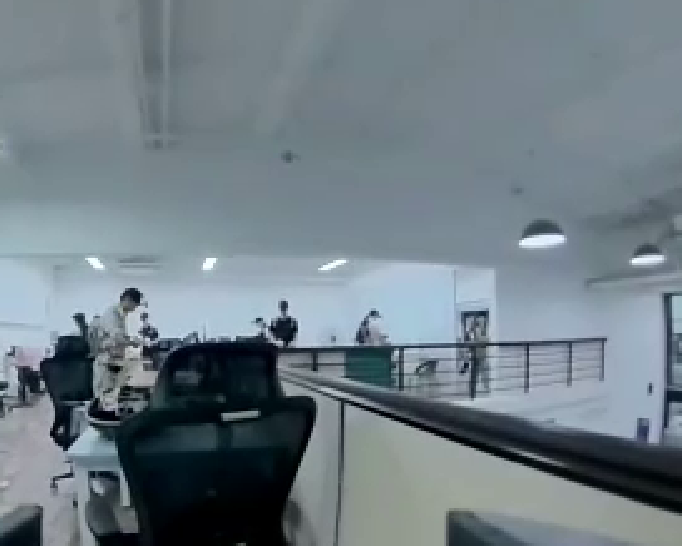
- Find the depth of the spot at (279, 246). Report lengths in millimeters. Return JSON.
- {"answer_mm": 4008}
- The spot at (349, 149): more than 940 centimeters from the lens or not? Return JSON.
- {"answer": false}
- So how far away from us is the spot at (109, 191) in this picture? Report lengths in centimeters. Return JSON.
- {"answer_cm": 350.0}
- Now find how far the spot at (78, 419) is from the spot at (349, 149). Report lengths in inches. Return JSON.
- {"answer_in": 150.5}
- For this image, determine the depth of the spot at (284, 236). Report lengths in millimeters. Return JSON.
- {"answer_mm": 4037}
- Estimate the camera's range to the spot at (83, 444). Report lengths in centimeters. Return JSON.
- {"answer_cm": 109.5}
